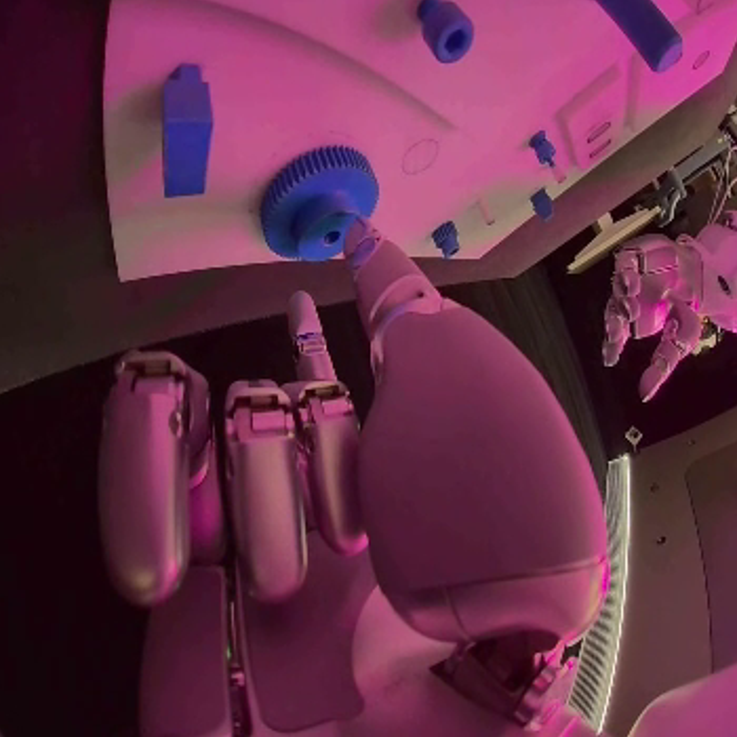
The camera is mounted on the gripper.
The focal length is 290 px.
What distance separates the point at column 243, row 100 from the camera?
I'd say 6.9 cm.

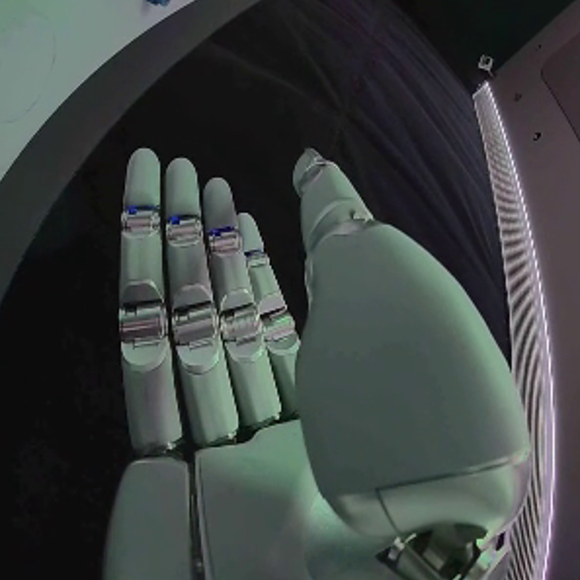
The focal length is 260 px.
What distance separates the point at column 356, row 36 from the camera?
I'd say 107.5 cm.

